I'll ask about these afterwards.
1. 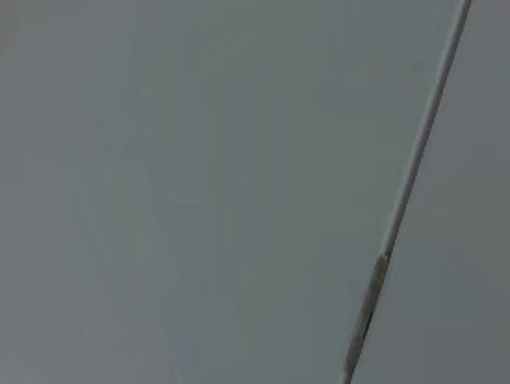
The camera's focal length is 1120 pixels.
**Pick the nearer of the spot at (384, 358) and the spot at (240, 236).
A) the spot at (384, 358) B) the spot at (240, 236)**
A) the spot at (384, 358)

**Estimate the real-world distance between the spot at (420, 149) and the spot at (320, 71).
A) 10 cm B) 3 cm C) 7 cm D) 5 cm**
C) 7 cm

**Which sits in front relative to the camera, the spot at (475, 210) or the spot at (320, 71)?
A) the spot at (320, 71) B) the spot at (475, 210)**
B) the spot at (475, 210)

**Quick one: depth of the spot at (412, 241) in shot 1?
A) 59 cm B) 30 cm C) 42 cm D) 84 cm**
C) 42 cm

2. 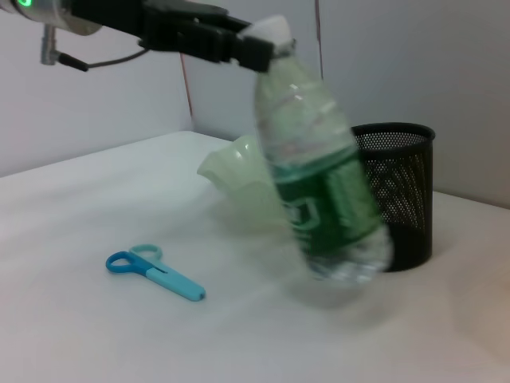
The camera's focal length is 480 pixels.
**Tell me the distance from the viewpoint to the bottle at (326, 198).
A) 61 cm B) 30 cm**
B) 30 cm

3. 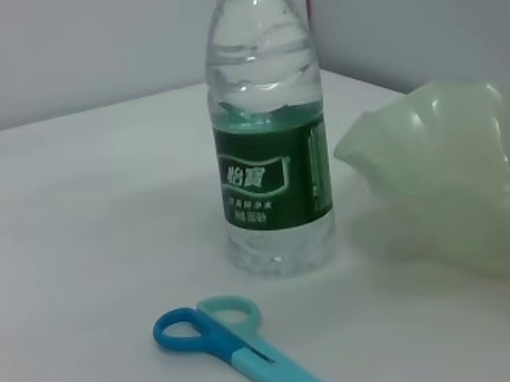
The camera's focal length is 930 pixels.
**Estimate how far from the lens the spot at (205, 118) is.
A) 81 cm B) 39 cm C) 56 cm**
A) 81 cm

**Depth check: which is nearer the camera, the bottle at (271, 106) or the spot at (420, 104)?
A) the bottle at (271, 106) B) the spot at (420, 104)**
A) the bottle at (271, 106)

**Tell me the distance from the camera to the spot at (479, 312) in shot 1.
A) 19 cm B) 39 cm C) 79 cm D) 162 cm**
B) 39 cm

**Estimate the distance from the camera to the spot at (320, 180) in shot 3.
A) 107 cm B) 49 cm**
B) 49 cm

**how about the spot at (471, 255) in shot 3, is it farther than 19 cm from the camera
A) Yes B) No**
A) Yes

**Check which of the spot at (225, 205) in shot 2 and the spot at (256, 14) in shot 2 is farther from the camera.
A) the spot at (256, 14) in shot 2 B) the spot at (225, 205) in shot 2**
A) the spot at (256, 14) in shot 2

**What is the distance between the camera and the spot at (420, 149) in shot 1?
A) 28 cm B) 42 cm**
B) 42 cm

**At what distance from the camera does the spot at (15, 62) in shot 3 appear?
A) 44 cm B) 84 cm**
B) 84 cm

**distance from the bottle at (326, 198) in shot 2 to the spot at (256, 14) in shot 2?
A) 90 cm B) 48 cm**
B) 48 cm

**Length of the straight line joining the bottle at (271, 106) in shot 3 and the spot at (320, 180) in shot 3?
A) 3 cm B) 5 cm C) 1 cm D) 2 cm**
B) 5 cm

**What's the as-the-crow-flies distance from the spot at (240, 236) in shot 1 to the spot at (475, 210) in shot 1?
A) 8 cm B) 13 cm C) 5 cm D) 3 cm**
B) 13 cm

